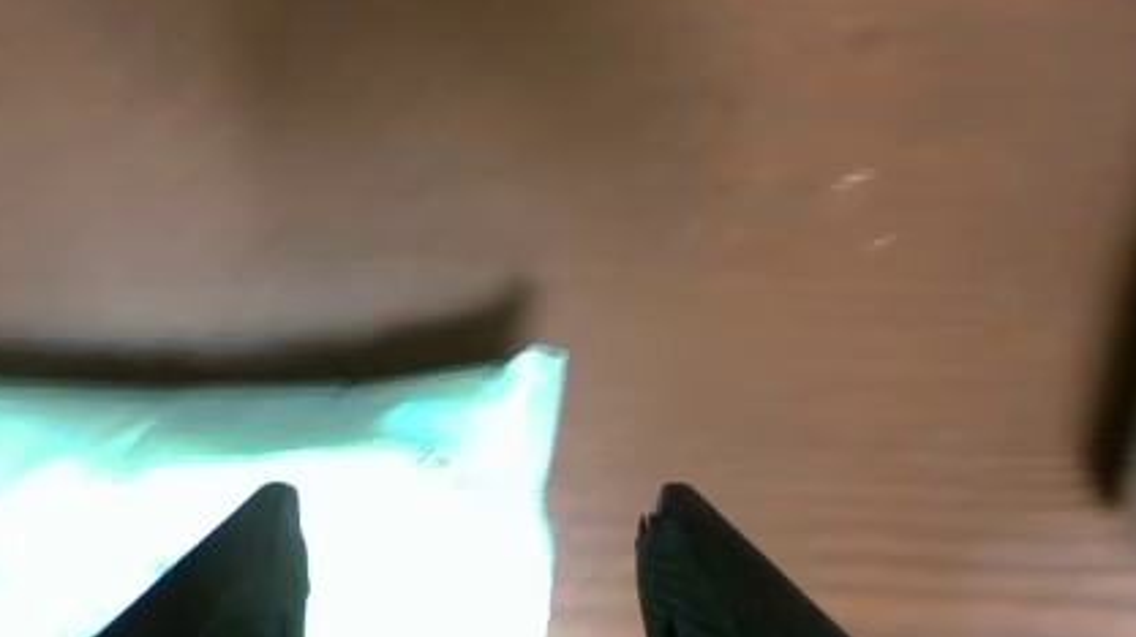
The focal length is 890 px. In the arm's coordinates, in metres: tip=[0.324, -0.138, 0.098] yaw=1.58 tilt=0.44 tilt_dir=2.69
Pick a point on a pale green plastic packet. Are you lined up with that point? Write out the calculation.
Pale green plastic packet: pixel (83, 477)
Spot straight below the gripper: (366, 337)
Gap right in the picture ≈ -0.057 m
Gap up in the picture ≈ -0.022 m
Picture right, in the arm's axes = (cos(yaw), sin(yaw)) = (cos(1.58), sin(1.58)) = (-0.009, 1.000)
Picture up, in the arm's axes = (-sin(yaw), cos(yaw)) = (-1.000, -0.009)
Move = gap right · picture right + gap up · picture up = -0.057 · (-0.009, 1.000) + (-0.022) · (-1.000, -0.009) = (0.023, -0.057) m
Target = tip + move = (0.324, -0.138) + (0.023, -0.057) = (0.347, -0.195) m
Length of the move = √(0.023² + (-0.057)²) = 0.061 m
Lined up (within 0.02 m)? 0.061 ≥ 0.02, so no
